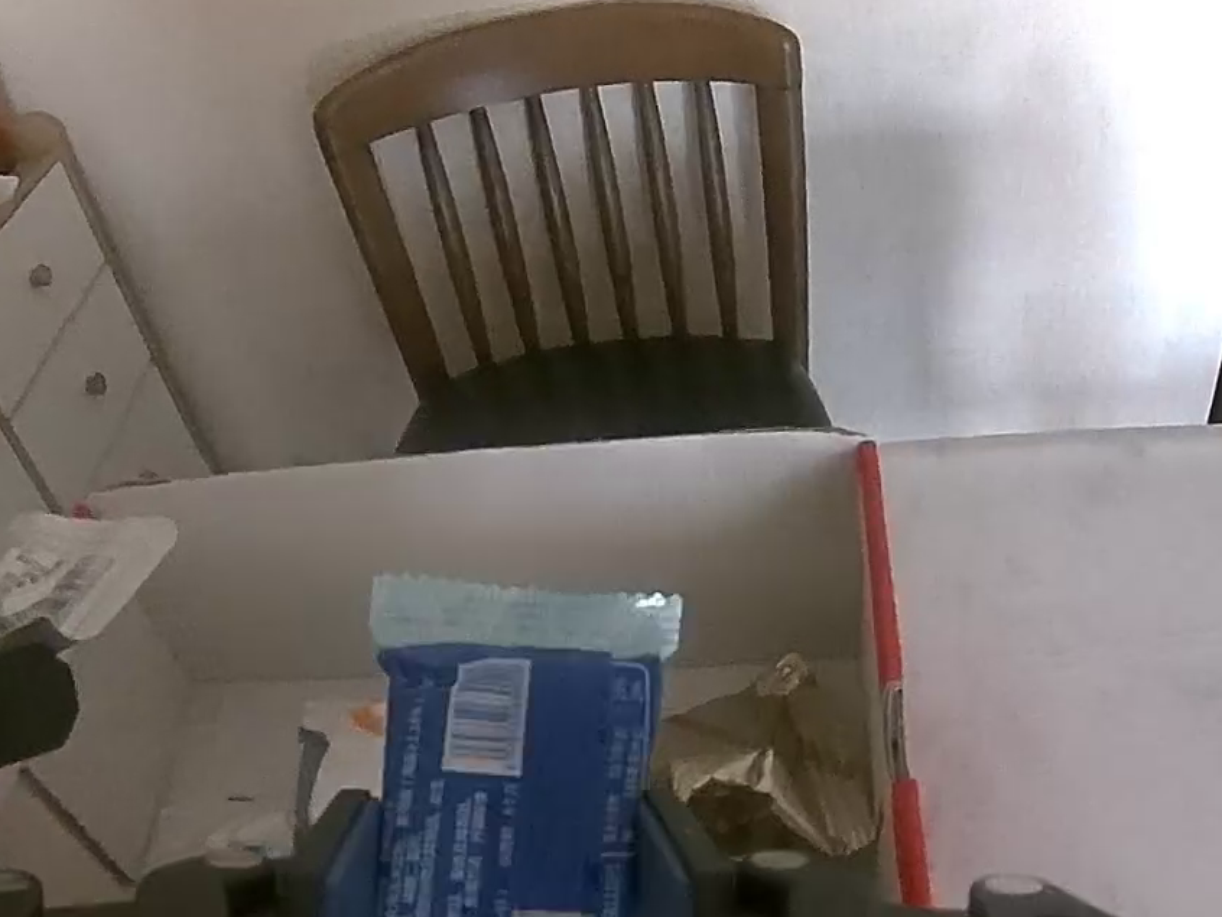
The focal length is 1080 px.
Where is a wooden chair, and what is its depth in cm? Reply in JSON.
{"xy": [577, 213], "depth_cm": 104.1}
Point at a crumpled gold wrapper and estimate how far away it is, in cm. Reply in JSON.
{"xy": [764, 760], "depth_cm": 30.4}
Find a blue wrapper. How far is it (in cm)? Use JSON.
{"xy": [507, 849], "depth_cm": 13.6}
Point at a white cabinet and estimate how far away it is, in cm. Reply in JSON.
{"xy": [13, 357], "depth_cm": 90.1}
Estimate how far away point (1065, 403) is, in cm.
120.2
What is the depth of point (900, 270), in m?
1.095
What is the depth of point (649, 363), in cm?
108.9
